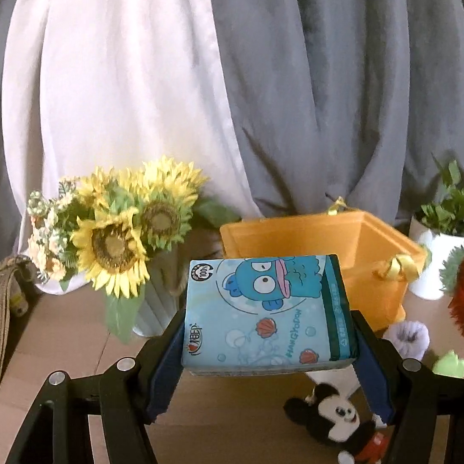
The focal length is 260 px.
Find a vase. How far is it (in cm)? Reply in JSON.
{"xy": [156, 304], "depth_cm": 35.1}
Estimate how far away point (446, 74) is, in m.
0.336
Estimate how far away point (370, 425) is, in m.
0.225
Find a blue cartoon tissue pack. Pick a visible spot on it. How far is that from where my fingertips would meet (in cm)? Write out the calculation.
Where the fingertips would meet: pixel (268, 314), depth ≈ 13.1 cm
Blue cartoon tissue pack: pixel (267, 314), depth ≈ 9.4 cm
Forward = object depth − fingertip depth = 9.4 − 13.1 = -3.7 cm
Right of the fingertips ≈ 0.0 cm
Down from the fingertips ≈ -1.0 cm
Straight-line distance = √(forward² + right² + down²) = √((-3.7)² + 0.0² + (-1.0)²) = 3.8 cm
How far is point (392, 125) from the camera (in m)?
0.384
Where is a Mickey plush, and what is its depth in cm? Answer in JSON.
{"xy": [339, 422], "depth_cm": 21.6}
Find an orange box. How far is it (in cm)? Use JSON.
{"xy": [373, 251], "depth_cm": 45.9}
